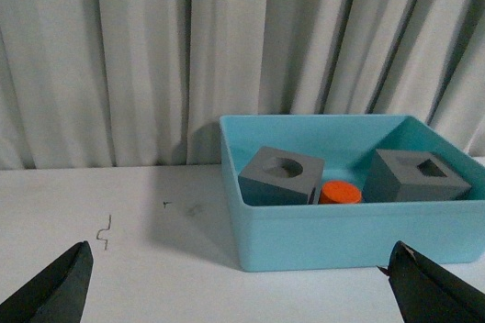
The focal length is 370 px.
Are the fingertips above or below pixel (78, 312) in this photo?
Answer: above
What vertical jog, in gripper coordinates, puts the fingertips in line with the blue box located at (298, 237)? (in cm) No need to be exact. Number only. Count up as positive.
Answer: -19
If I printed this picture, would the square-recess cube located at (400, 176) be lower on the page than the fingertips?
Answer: no
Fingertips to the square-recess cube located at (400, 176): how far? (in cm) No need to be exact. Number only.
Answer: 43
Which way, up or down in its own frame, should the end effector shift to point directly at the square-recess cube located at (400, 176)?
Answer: down
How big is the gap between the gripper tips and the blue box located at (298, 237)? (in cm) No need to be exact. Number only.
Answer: 32
